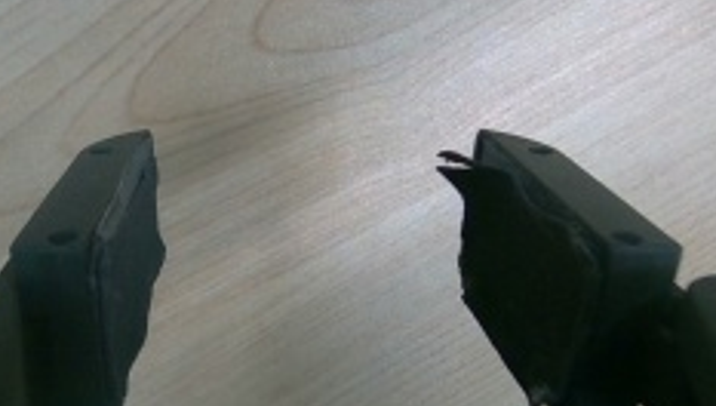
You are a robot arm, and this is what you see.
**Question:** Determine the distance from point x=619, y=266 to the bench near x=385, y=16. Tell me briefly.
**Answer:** Taking depth into account, point x=619, y=266 and the bench near x=385, y=16 are 80 millimeters apart.

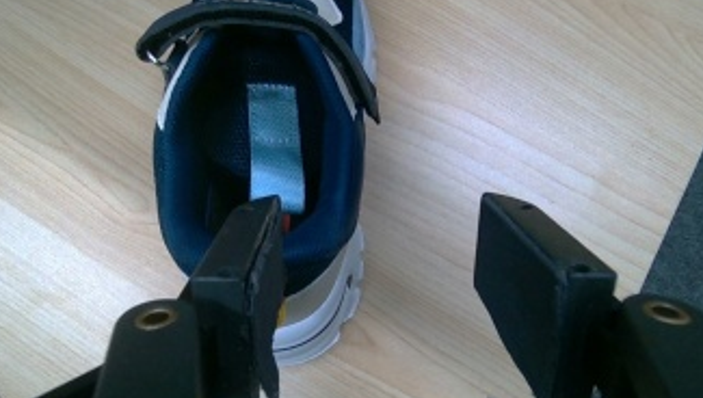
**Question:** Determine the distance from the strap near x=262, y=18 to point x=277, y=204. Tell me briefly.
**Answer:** Taking depth into account, the strap near x=262, y=18 and point x=277, y=204 are 78 millimeters apart.

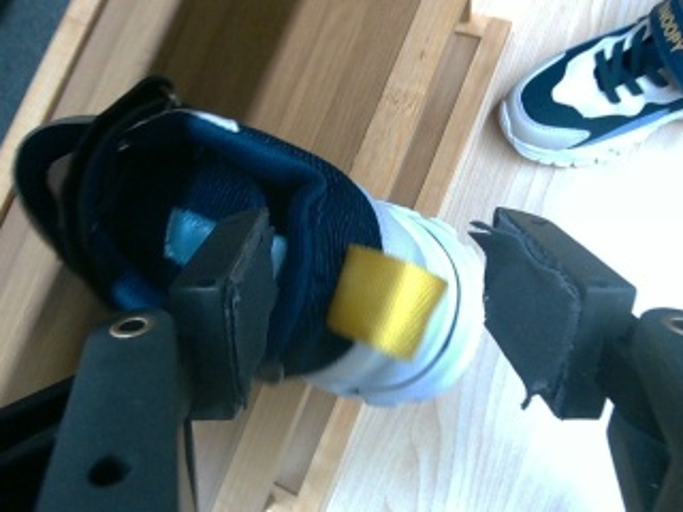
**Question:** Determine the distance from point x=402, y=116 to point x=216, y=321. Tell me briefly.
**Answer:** Taking depth into account, point x=402, y=116 and point x=216, y=321 are 172 millimeters apart.

